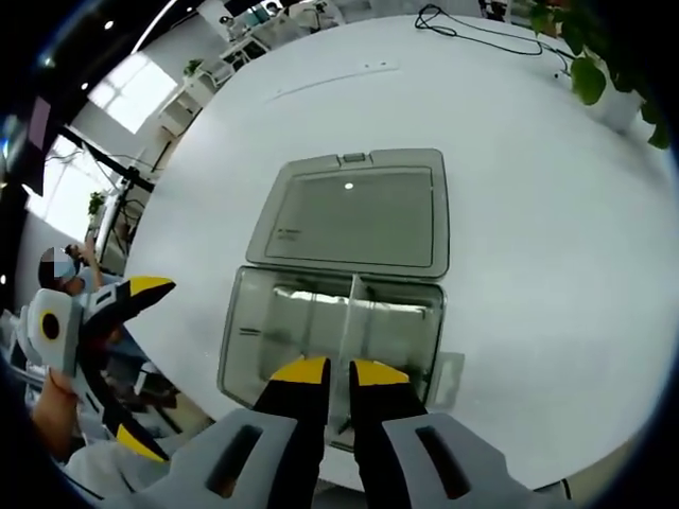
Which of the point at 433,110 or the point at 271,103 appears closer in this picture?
the point at 433,110

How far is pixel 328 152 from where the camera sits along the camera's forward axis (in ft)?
0.82

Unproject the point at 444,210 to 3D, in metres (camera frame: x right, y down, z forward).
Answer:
(0.075, -0.036, 0.147)

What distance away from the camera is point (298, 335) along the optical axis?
0.622ft

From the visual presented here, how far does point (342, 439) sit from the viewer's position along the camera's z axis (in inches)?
4.50

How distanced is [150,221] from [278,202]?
1.681 feet

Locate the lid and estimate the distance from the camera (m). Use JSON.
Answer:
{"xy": [357, 218], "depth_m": 0.180}

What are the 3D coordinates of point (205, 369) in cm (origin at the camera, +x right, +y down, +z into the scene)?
(-16.9, 13.7, 21.9)

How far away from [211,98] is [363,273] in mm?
3987

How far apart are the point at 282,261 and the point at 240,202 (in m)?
0.16

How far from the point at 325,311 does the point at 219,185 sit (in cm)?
29.1

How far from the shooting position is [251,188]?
0.28m

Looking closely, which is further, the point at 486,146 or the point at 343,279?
the point at 486,146

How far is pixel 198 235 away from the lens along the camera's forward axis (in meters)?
0.30

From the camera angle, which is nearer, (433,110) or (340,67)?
(433,110)

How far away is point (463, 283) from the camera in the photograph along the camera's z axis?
0.15 meters

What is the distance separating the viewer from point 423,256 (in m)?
0.15

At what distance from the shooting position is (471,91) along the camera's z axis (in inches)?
8.18
